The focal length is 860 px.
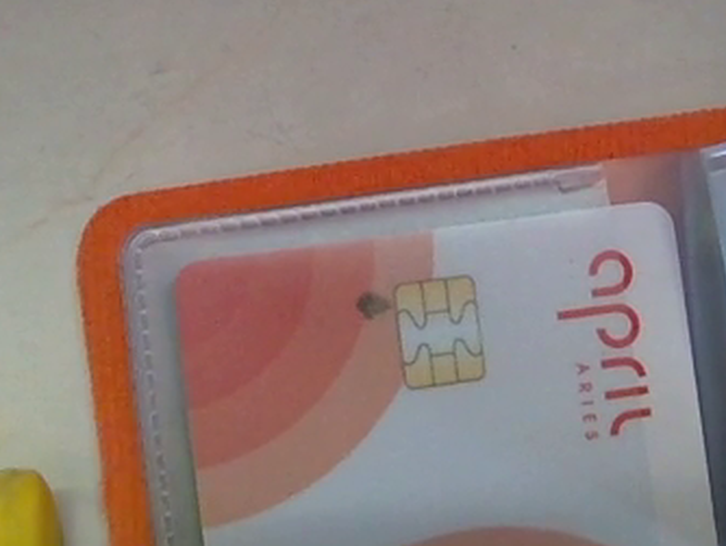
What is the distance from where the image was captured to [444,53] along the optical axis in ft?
0.327

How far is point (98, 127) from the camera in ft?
0.325

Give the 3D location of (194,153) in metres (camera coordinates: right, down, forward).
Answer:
(-0.019, -0.014, 0.099)

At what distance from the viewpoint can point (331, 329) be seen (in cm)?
9.8

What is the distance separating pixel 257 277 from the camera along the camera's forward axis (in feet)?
0.323

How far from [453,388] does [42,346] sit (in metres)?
0.047

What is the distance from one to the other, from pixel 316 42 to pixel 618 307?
0.154ft

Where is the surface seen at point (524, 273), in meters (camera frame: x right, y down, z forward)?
(0.019, 0.000, 0.098)

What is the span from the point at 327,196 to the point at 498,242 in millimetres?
21

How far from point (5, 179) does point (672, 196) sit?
78 millimetres

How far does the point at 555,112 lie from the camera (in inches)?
3.95

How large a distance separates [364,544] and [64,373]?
3.9cm

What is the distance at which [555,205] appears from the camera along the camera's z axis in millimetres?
99

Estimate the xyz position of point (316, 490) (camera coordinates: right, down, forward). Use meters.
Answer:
(-0.005, 0.024, 0.099)

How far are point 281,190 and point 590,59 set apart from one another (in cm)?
4.0

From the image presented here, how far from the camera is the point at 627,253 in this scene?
0.323 ft

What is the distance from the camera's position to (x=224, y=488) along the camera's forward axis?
99 millimetres

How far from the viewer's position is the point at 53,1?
98mm
